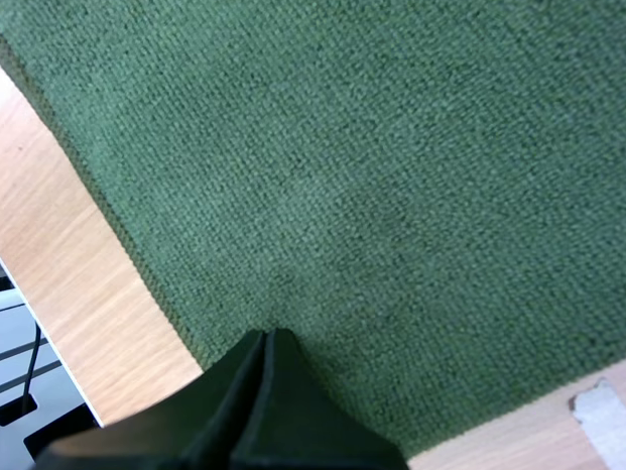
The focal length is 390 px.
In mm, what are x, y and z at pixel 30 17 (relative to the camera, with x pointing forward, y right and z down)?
(133, -96, -74)

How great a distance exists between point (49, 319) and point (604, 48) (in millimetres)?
192

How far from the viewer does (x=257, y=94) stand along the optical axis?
111 millimetres

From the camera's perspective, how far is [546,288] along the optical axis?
0.311 ft

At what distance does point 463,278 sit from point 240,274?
6.3 centimetres

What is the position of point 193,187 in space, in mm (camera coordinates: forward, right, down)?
(120, -37, -15)

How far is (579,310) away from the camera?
3.67 inches

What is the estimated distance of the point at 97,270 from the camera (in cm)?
13.9

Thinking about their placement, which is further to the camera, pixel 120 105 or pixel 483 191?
pixel 120 105

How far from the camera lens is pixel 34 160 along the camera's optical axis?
0.141 meters

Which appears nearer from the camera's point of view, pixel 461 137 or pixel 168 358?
pixel 461 137

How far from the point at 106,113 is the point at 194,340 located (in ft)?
0.258

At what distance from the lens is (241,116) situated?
11.3 cm

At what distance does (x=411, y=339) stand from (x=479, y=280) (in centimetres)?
2.4

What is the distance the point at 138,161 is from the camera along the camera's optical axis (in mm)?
124

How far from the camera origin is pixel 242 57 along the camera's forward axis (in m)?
0.111

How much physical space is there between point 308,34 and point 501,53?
0.049 meters

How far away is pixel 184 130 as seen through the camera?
0.118 meters

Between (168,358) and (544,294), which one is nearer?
(544,294)

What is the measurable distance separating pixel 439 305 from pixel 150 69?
0.109 meters

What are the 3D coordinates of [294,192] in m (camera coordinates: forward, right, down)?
(0.111, -0.005, -0.012)
